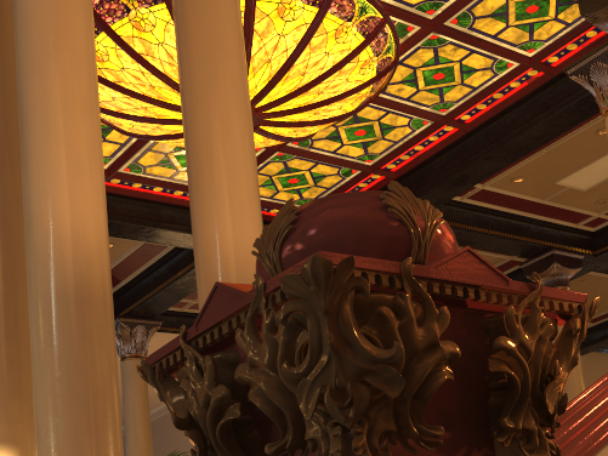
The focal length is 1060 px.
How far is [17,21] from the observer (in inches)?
209

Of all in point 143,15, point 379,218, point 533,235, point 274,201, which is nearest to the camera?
point 379,218

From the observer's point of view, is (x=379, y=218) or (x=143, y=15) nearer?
(x=379, y=218)

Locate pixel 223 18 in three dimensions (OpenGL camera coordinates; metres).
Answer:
(-0.40, 1.05, -5.81)

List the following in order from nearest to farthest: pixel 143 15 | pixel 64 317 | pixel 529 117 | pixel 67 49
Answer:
pixel 64 317, pixel 67 49, pixel 143 15, pixel 529 117

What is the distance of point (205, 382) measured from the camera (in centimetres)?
141

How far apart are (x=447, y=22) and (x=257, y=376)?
8.60 metres

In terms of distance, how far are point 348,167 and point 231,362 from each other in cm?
1058

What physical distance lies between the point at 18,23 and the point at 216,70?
36.9 inches

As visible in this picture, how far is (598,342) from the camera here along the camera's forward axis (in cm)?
1922

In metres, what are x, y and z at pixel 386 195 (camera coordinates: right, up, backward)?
(0.11, 0.04, -1.46)

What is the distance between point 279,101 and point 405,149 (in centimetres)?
256

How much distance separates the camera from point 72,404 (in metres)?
4.53

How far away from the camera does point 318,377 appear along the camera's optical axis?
125cm

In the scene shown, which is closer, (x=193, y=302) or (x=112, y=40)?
(x=112, y=40)

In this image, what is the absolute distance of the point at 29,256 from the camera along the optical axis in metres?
4.86

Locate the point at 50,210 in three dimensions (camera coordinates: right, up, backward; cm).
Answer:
(-108, 6, -487)

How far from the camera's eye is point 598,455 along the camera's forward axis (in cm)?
168

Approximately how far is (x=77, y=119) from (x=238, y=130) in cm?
85

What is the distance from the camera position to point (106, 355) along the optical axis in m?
4.69

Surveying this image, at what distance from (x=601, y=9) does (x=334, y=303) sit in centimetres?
791

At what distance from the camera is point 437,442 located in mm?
1287

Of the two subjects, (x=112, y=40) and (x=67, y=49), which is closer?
(x=67, y=49)
